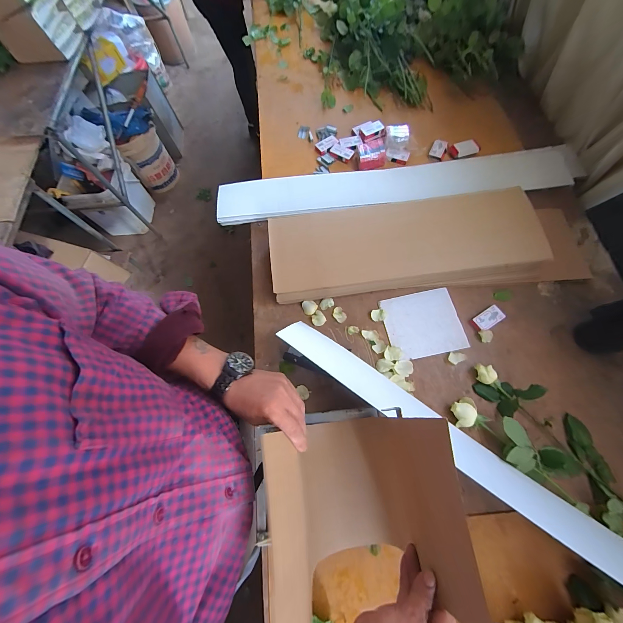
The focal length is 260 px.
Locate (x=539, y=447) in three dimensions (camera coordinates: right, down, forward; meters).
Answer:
(0.451, 0.269, 0.523)

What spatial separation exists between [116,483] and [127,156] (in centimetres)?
173.6

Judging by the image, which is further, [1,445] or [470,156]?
[470,156]

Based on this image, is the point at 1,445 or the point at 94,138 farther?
the point at 94,138

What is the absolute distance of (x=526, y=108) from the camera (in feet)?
2.909

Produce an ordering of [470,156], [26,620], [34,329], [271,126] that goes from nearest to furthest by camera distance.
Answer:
[26,620], [34,329], [470,156], [271,126]

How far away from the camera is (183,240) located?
1519mm

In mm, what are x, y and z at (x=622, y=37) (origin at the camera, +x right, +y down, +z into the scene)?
(710, -625, 605)

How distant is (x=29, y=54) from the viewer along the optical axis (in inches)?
37.69

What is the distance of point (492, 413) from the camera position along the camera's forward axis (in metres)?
0.563

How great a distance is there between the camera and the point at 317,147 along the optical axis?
818 millimetres

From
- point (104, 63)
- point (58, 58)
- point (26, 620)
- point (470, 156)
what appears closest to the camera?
point (26, 620)

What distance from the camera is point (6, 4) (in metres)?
0.846

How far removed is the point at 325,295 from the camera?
63.7 centimetres

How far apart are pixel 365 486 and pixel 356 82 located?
116.6 centimetres

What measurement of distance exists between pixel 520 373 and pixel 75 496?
73.0cm

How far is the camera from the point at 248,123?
171.6 centimetres

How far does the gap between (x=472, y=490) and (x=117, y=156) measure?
1842mm

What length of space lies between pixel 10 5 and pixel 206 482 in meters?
1.557

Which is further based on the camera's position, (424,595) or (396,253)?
(396,253)

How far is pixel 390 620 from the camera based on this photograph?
303 millimetres

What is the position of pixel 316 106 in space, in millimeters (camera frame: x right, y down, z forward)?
(17, -673, 870)

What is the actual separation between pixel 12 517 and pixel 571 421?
800 mm
